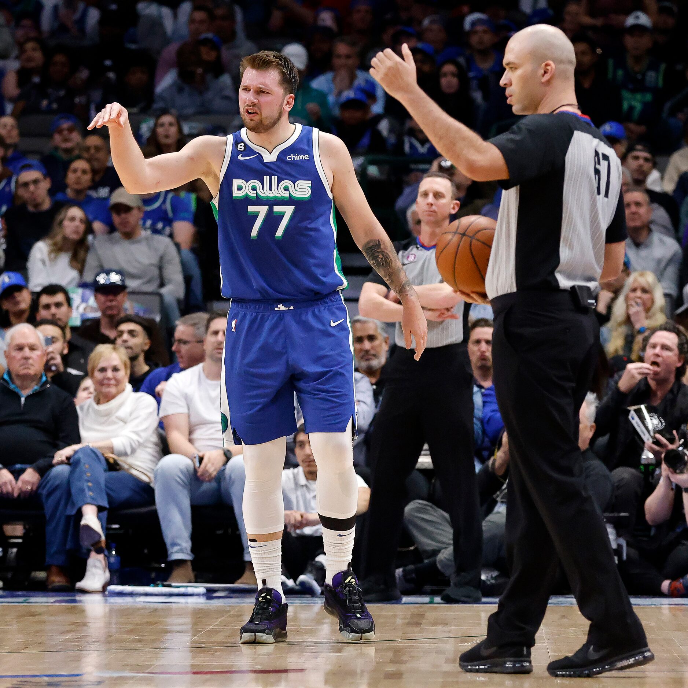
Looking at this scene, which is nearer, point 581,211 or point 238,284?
point 581,211

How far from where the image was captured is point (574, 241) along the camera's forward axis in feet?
22.5

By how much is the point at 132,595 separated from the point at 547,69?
5.51m

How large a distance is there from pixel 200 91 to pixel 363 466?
12163mm

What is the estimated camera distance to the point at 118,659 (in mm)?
7406

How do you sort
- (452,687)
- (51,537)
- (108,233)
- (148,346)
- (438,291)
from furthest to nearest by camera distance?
1. (108,233)
2. (148,346)
3. (51,537)
4. (438,291)
5. (452,687)

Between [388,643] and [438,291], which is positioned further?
[438,291]

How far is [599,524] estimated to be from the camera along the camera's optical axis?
664cm

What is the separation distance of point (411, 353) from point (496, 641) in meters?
4.40

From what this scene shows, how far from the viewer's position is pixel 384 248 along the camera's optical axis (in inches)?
343

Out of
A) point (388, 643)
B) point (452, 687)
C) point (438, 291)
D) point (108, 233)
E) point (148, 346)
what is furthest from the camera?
point (108, 233)

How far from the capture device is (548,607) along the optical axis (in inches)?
405

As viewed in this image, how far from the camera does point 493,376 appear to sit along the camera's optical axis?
707 centimetres

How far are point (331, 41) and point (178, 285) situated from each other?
798 centimetres

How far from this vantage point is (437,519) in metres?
12.7

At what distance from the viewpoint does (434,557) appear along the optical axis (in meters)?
12.5

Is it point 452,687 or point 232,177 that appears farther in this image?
point 232,177

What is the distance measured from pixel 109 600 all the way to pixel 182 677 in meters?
4.41

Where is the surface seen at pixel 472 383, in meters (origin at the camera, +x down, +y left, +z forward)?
(0.22, -0.71, 11.25)

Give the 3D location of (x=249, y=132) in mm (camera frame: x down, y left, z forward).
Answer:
(-895, 400, 8633)

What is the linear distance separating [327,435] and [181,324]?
6.86 m

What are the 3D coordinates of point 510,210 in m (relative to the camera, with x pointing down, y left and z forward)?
(-0.45, -0.56, 6.90)

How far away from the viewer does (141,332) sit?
15828 millimetres
